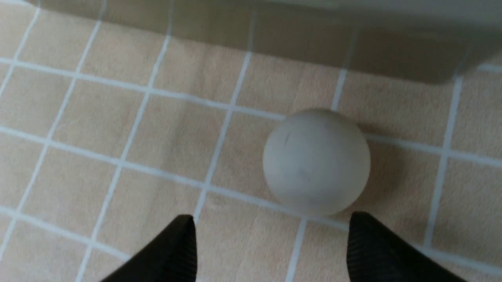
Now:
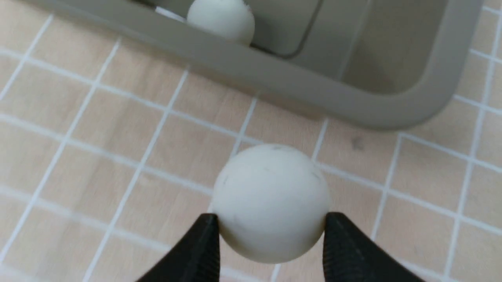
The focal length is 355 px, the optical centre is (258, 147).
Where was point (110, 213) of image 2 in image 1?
hidden
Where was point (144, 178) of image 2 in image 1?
[211, 202]
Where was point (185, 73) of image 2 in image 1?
[247, 55]
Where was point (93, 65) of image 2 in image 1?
[143, 69]
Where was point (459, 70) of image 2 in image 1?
out of view
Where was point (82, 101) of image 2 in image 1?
[135, 113]
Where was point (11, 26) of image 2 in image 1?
[61, 43]
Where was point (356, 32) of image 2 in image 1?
out of view
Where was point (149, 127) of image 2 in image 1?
[211, 133]
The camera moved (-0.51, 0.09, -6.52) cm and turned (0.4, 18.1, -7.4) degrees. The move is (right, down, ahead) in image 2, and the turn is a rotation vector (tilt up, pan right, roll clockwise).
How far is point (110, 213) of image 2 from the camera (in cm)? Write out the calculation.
Match in image 1: hidden, so can't triangulate
Estimated depth ≈ 20.2 cm
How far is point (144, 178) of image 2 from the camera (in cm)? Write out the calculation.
Match in image 1: (211, 202)
Lens distortion: small
Without the rotation = (211, 202) rotated by (-0.4, -18.1, 7.4) degrees = (80, 195)
Shift in x = 80 − 144 = -64 px
Pixels from centre = 80 − 258 = -178 px
Depth = (focal length × move right − pixels from centre × move ahead) ÷ shift = (355 × (-0.51) − (-178) × (-6.52)) ÷ (-64) = (-181.05 − 1160.56) ÷ (-64) = -1341.61 ÷ (-64) = 21.0 cm
